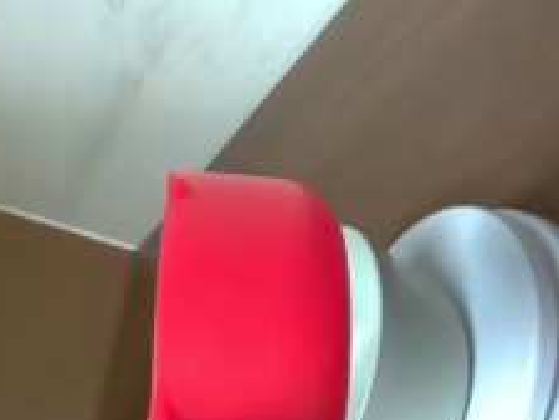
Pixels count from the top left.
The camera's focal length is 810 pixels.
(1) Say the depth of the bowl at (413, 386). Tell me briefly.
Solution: It's 0.279 metres away.
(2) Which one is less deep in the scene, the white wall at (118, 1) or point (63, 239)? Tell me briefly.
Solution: The closer one is the white wall at (118, 1).
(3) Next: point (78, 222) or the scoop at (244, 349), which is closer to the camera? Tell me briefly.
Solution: It's the scoop at (244, 349).
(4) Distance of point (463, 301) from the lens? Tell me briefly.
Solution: Roughly 0.316 metres from the viewpoint.
